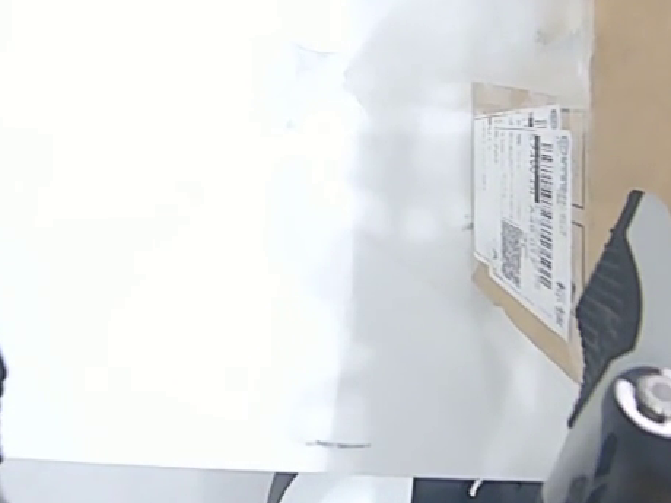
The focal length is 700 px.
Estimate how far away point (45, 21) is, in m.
0.39
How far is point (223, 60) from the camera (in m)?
0.39
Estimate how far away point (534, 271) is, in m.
0.28
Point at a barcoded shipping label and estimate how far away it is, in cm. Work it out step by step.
Pixel: (524, 155)
Edges: (522, 111), (522, 303)
Size in the image = 303 - 111 = 192 px
True size: about 8.2 cm
Distance from the camera = focal length * true size / size in the image = 700 * 8.2 / 192 = 29.9 cm
